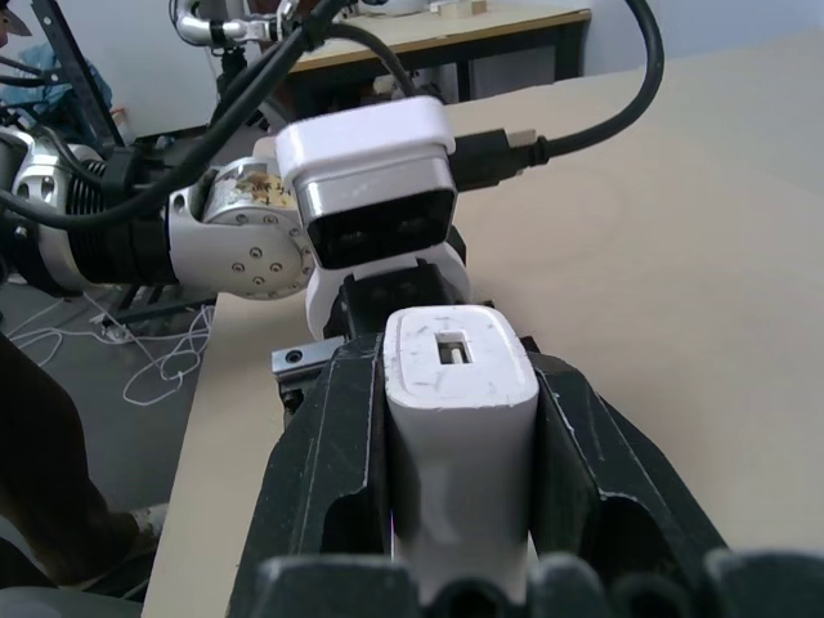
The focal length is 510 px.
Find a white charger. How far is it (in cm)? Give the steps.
Position in the image: (461, 385)
Opposite edges: (391, 455), (530, 453)
Span in the image = sqrt((530 - 391)^2 + (455 - 453)^2) = 139 px
True span: about 2.0 cm
Distance = focal length * true span / span in the image = 510 * 2.0 / 139 = 7.3 cm
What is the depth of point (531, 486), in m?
0.076
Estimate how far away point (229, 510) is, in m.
0.190
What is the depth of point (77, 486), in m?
0.788
